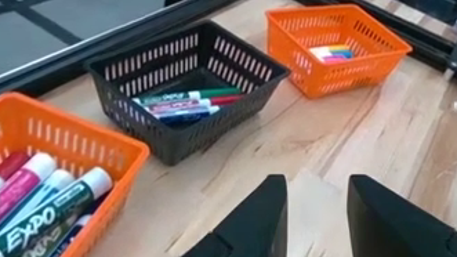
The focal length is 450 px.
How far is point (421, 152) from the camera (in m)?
0.481
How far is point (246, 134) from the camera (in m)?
0.431
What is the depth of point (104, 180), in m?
0.302
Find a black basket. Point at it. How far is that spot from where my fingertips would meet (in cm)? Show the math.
Where the fingertips would meet: at (322, 198), depth ≈ 11.0 cm
Black basket: at (199, 58), depth ≈ 47.7 cm
Ahead = object depth − fingertip depth = 47.7 − 11.0 = 36.7 cm
Right of the fingertips ≈ -9.6 cm
Down from the fingertips ≈ -8.5 cm
Distance = √(ahead² + right² + down²) = √(36.7² + (-9.6)² + (-8.5)²) = 38.9 cm
